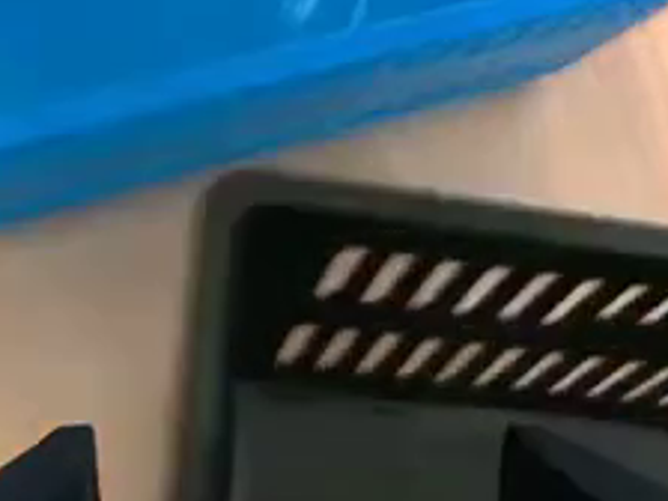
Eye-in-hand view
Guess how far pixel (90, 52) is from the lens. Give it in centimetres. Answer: roughly 34.3 centimetres
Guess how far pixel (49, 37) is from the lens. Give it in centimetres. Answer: roughly 34.1 centimetres
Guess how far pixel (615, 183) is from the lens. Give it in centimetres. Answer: roughly 39.2 centimetres
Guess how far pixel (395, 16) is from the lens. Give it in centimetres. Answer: roughly 38.3 centimetres
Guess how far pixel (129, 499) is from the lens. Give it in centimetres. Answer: roughly 29.5 centimetres
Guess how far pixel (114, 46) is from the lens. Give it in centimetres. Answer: roughly 34.7 centimetres
